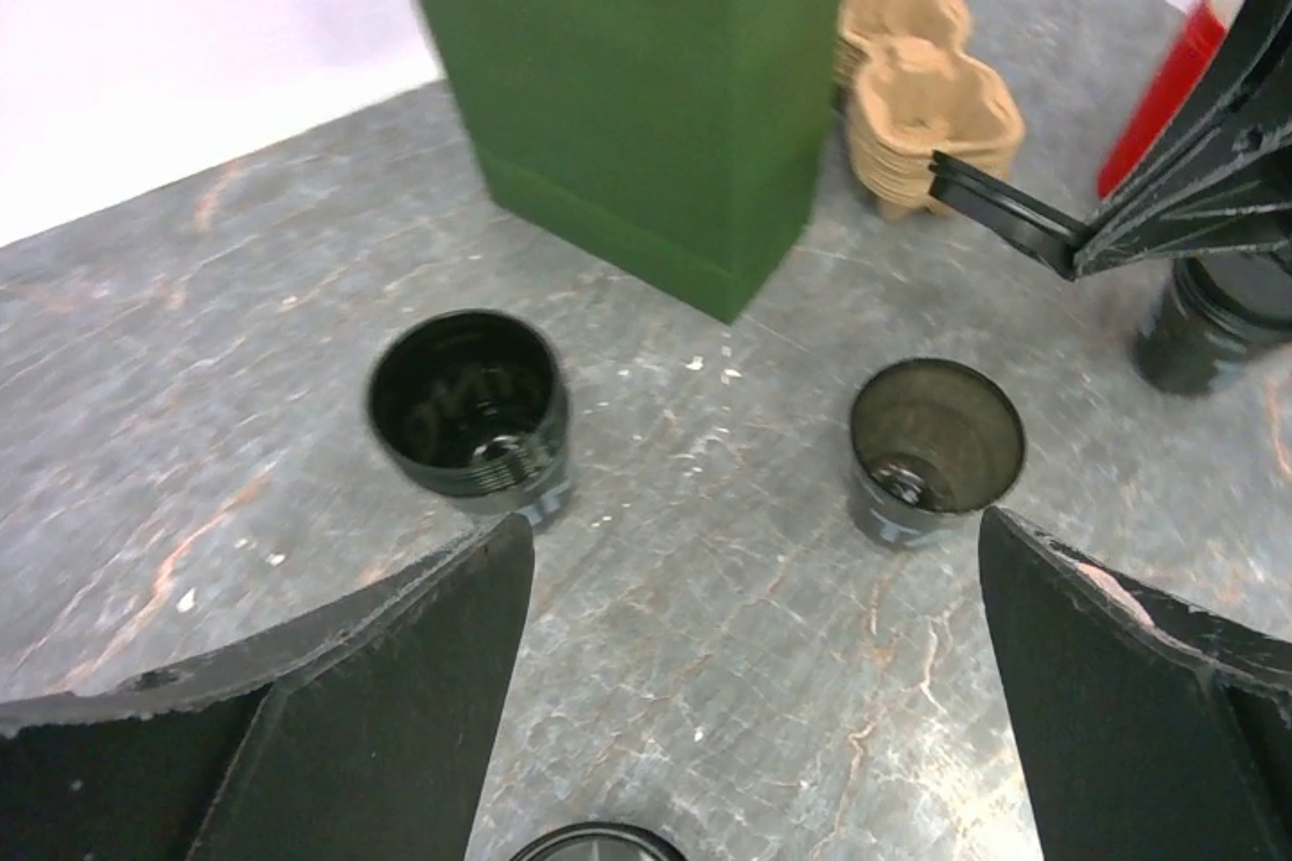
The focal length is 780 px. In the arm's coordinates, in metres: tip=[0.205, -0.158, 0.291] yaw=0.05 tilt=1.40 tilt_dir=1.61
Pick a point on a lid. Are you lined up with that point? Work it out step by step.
Lid: pixel (1271, 287)
Where the gripper would land, going straight down: (743, 742)
Gap right in the picture ≈ 0.291 m
Gap up in the picture ≈ 0.220 m
Picture right, in the arm's axes = (cos(yaw), sin(yaw)) = (cos(0.05), sin(0.05)) = (0.999, 0.050)
Picture up, in the arm's axes = (-sin(yaw), cos(yaw)) = (-0.050, 0.999)
Move = gap right · picture right + gap up · picture up = 0.291 · (0.999, 0.050) + 0.220 · (-0.050, 0.999) = (0.280, 0.234) m
Target = tip + move = (0.205, -0.158) + (0.280, 0.234) = (0.485, 0.076) m
Length of the move = √(0.280² + 0.234²) = 0.365 m
Lined up (within 0.02 m)? 0.365 ≥ 0.02, so no
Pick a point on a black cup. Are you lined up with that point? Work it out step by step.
Black cup: pixel (937, 429)
Where the gripper would land, going straight down: (743, 742)
Gap right in the picture ≈ 0.110 m
Gap up in the picture ≈ 0.163 m
Picture right, in the arm's axes = (cos(yaw), sin(yaw)) = (cos(0.05), sin(0.05)) = (0.999, 0.050)
Picture up, in the arm's axes = (-sin(yaw), cos(yaw)) = (-0.050, 0.999)
Move = gap right · picture right + gap up · picture up = 0.110 · (0.999, 0.050) + 0.163 · (-0.050, 0.999) = (0.102, 0.168) m
Target = tip + move = (0.205, -0.158) + (0.102, 0.168) = (0.307, 0.010) m
Length of the move = √(0.102² + 0.168²) = 0.197 m
Lined up (within 0.02 m)? 0.197 ≥ 0.02, so no
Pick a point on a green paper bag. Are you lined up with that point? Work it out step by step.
Green paper bag: pixel (646, 112)
Where the gripper would land, going straight down: (743, 742)
Gap right in the picture ≈ -0.051 m
Gap up in the picture ≈ 0.283 m
Picture right, in the arm's axes = (cos(yaw), sin(yaw)) = (cos(0.05), sin(0.05)) = (0.999, 0.050)
Picture up, in the arm's axes = (-sin(yaw), cos(yaw)) = (-0.050, 0.999)
Move = gap right · picture right + gap up · picture up = -0.051 · (0.999, 0.050) + 0.283 · (-0.050, 0.999) = (-0.065, 0.280) m
Target = tip + move = (0.205, -0.158) + (-0.065, 0.280) = (0.140, 0.122) m
Length of the move = √((-0.065)² + 0.280²) = 0.287 m
Lined up (within 0.02 m)? 0.287 ≥ 0.02, so no
